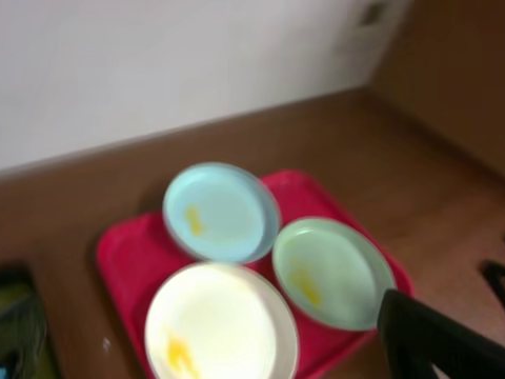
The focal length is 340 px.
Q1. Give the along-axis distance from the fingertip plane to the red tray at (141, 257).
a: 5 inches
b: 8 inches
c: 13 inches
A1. c

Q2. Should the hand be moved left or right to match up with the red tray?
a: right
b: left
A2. b

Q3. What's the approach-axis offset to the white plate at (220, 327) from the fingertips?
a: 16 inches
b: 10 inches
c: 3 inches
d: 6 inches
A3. b

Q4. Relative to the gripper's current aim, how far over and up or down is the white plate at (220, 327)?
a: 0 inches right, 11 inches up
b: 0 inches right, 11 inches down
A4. b

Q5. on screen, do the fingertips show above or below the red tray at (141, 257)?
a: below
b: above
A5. a

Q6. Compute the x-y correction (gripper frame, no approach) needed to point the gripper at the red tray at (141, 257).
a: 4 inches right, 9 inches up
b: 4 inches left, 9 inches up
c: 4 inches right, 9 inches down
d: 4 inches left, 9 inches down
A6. d

